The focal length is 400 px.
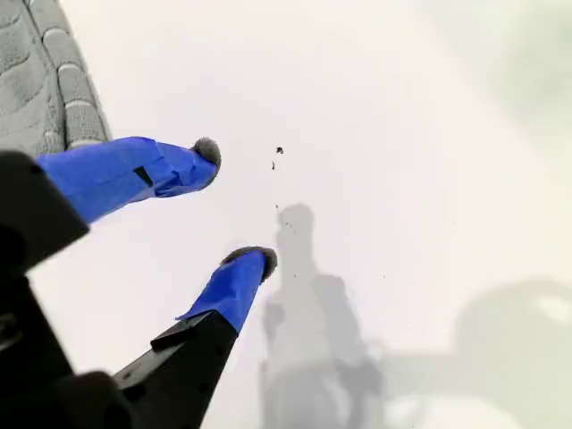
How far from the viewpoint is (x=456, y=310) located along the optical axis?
0.562 feet

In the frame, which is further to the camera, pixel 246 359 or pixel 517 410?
pixel 246 359

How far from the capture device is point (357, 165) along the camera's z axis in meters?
0.19

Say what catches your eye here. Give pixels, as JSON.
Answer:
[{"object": "towel", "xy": [39, 80]}]

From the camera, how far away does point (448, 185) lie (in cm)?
17.0

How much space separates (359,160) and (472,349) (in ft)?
0.31

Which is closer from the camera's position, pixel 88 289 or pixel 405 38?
pixel 405 38

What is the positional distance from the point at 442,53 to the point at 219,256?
0.15 metres

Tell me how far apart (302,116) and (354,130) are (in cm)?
2.8

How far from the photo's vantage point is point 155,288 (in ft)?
0.78

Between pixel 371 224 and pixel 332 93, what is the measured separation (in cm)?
6.5

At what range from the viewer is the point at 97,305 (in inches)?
9.82

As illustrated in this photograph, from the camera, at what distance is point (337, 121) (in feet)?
0.63

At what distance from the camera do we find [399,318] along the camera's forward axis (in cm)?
17.8

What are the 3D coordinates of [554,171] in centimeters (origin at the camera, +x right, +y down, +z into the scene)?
(10.1, -1.6, 15.5)

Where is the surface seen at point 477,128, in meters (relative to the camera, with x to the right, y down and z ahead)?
(0.077, -0.035, 0.166)

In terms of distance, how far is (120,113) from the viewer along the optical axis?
0.25 metres
